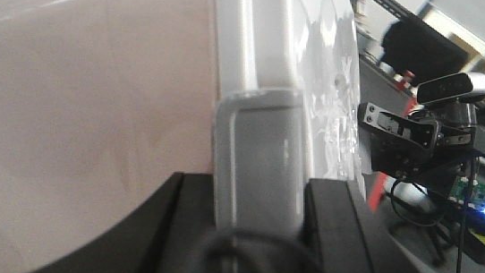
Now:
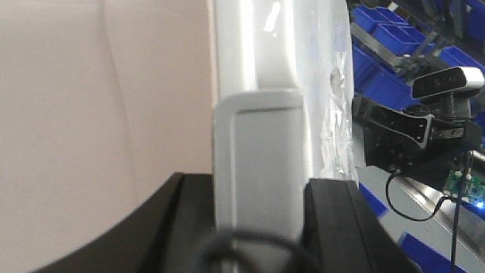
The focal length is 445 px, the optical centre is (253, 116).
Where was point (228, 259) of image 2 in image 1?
[228, 257]
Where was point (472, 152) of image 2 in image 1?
[477, 158]
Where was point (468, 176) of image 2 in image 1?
[474, 182]
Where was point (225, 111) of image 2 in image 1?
[224, 109]
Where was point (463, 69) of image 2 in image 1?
[470, 75]
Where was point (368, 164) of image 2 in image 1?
[374, 169]
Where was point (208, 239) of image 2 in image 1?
[208, 237]
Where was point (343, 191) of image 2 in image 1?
on the gripper
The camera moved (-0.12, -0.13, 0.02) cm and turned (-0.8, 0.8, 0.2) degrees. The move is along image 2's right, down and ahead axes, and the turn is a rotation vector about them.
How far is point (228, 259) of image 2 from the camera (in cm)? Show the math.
In image 1: (228, 257)
Lens distortion: small
With the camera's turn undone = (228, 257) rotated by (0.8, -0.8, -0.2) degrees = (222, 250)
Shift in y = 250 - 259 = -9 px, too small to triangulate
Depth by eye: about 9.3 cm
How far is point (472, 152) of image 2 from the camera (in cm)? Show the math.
In image 1: (477, 158)
Lens distortion: small
With the camera's turn undone = (477, 158) rotated by (0.8, -0.8, -0.2) degrees = (469, 151)
Shift in x = 469 - 472 = -3 px, too small to triangulate
Depth by eye: about 46.1 cm
